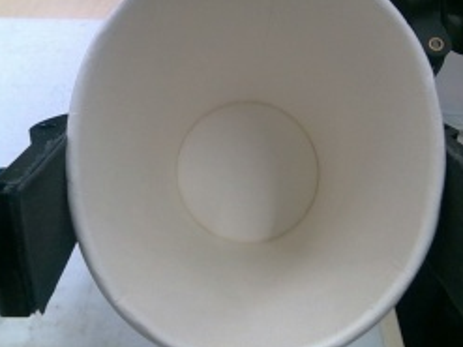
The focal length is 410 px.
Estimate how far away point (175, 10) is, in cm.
9.1
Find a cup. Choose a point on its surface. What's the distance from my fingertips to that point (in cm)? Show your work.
Where the fingertips would meet: pixel (237, 153), depth ≈ 11.2 cm
Cup: pixel (250, 167), depth ≈ 11.7 cm
Forward = object depth - fingertip depth = 11.7 - 11.2 = 0.5 cm
Right of the fingertips ≈ 0.4 cm
Down from the fingertips ≈ 0.4 cm
Straight-line distance = √(forward² + right² + down²) = √(0.5² + 0.4² + 0.4²) = 0.8 cm
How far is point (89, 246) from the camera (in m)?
0.08
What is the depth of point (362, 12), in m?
0.09
